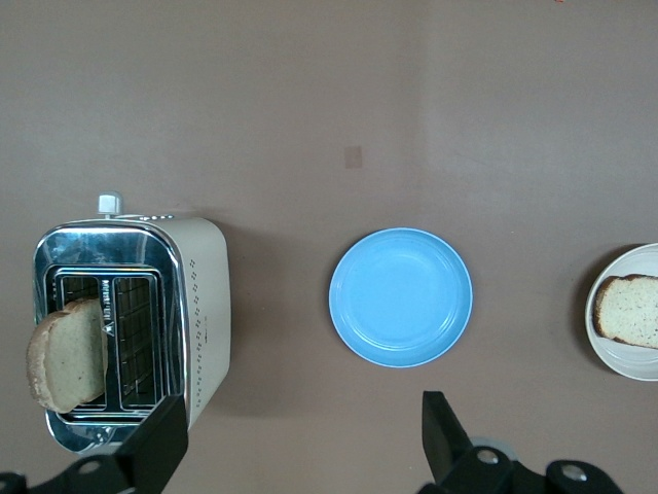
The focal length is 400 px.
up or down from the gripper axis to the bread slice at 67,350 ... Down.
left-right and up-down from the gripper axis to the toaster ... Left 16.2 cm; up 2.4 cm.
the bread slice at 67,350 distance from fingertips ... 32.5 cm.
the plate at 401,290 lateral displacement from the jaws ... Right 10.7 cm.
